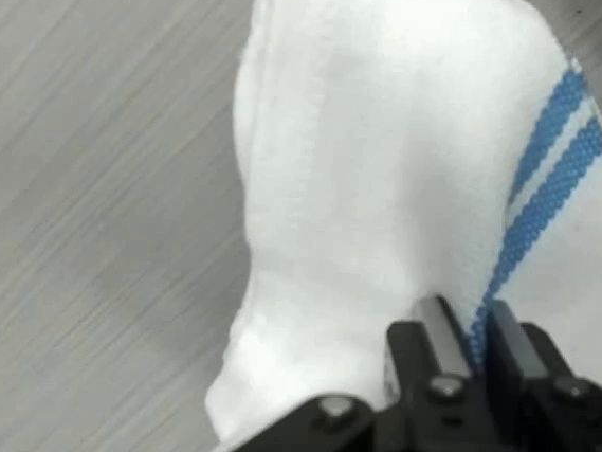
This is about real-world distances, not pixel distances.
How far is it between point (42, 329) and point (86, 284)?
0.02 metres

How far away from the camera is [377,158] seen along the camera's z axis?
163 mm

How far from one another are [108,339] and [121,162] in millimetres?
63

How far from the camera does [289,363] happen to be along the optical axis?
0.18 m

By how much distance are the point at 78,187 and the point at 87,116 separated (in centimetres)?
2.3

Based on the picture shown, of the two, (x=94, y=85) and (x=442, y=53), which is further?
(x=94, y=85)

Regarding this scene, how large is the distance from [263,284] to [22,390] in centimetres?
13.6

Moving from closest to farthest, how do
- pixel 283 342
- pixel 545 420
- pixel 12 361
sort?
pixel 545 420 → pixel 283 342 → pixel 12 361

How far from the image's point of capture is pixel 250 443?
0.11 meters

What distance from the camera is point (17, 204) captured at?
0.25 m

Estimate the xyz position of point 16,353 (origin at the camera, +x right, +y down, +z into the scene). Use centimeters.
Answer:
(-9.8, 4.4, 26.8)

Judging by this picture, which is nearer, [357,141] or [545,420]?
[545,420]

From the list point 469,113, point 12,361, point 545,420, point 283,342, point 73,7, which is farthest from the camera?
point 12,361

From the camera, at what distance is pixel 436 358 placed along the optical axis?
0.473 ft

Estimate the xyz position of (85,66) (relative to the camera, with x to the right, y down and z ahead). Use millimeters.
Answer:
(-64, -47, 234)

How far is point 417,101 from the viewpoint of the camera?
0.16 metres

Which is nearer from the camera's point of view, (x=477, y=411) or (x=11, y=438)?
(x=477, y=411)

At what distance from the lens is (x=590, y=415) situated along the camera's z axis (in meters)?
0.12

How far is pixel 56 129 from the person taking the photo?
241 mm

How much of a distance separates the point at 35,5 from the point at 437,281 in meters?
0.14

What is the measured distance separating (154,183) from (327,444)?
149 millimetres

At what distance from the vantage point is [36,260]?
25.6 cm

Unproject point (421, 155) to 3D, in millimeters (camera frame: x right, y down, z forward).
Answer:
(25, -14, 159)
